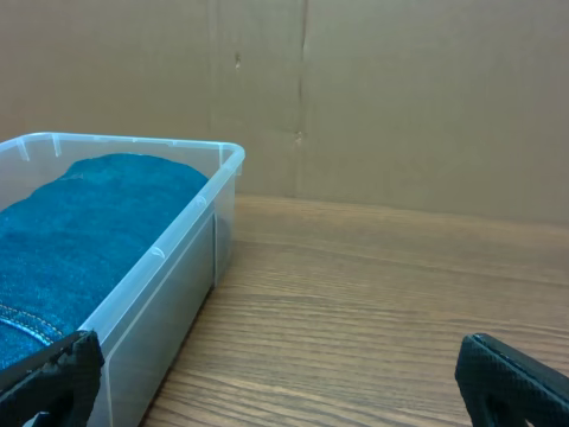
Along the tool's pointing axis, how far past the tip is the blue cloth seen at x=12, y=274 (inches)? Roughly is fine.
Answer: about 5 in
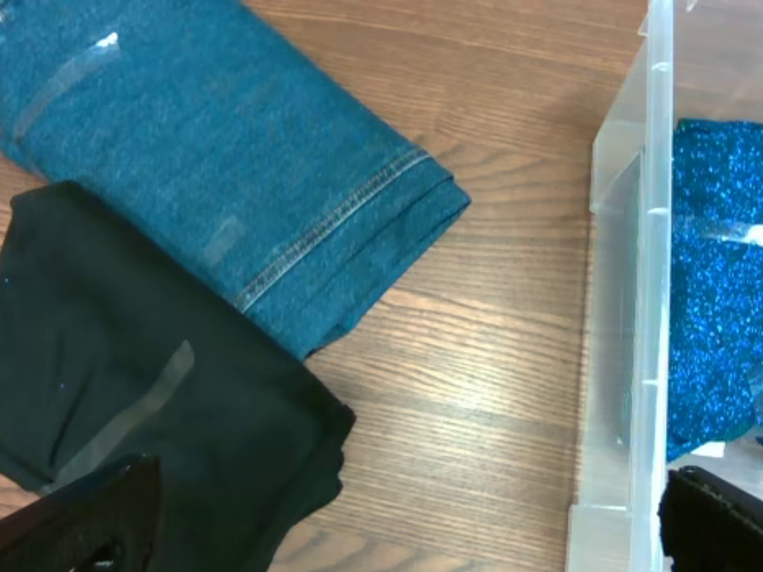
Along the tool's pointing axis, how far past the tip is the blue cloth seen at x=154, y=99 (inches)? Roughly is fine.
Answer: about 11 in
